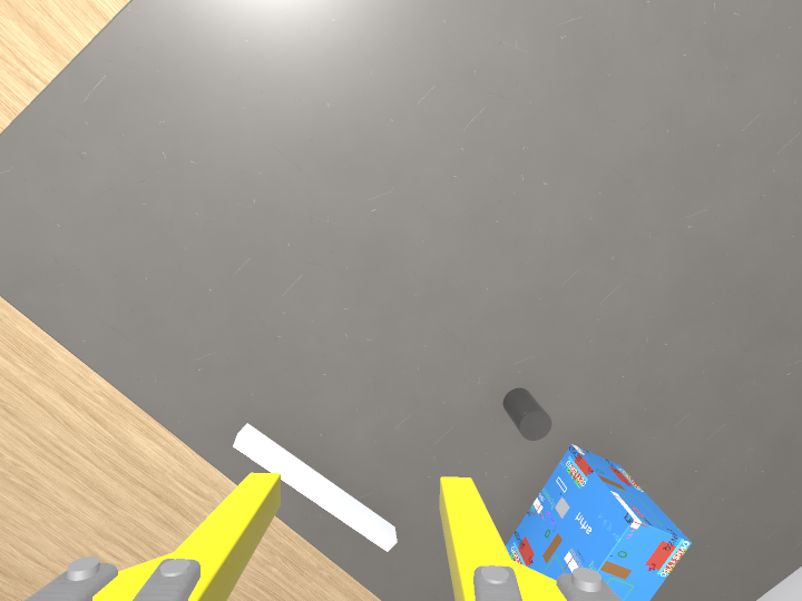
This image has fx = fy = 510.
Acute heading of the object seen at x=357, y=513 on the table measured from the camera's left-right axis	43 deg
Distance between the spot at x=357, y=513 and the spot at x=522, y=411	0.180 m
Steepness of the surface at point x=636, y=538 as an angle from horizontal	0 deg
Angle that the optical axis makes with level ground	73 deg
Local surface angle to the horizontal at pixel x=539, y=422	0 deg
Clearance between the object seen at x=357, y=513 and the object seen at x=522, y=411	0.160 m
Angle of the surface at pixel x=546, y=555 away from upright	0 deg
